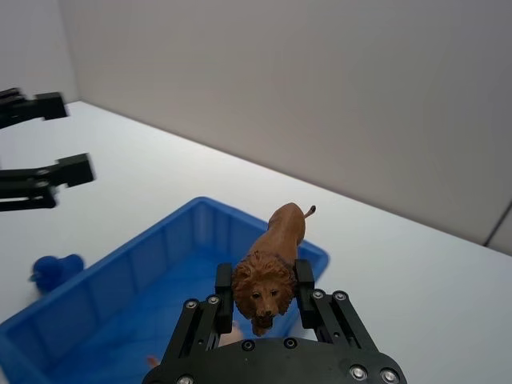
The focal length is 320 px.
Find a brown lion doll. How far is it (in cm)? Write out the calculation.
Pixel: (278, 240)
Edge pixels: (243, 260), (292, 272)
Size in the image = √((292 − 243)² + (272 − 260)²) = 50 px
True size ≈ 2.6 cm
Distance from the camera = focal length × true size ÷ size in the image = 320 × 2.6 ÷ 50 = 16.6 cm
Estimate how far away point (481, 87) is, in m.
0.391
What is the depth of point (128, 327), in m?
0.312
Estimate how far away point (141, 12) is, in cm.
61.2
